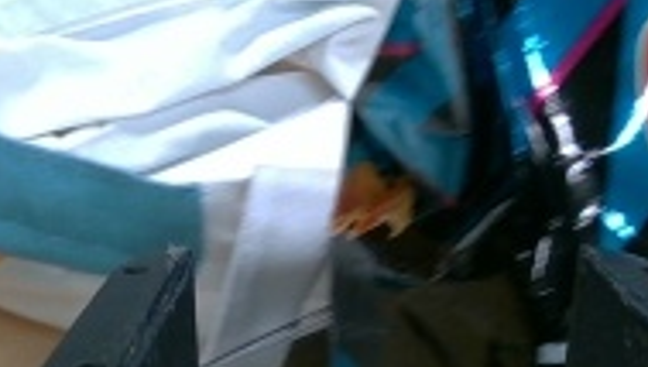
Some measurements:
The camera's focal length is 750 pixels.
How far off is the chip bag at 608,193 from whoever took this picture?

About 13.0 centimeters.

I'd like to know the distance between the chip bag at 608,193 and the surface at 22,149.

About 13.9 centimeters.

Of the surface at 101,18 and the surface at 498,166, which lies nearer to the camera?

The surface at 498,166.

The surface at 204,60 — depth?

About 38.1 centimeters.

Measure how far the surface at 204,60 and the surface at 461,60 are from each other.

About 26.4 centimeters.

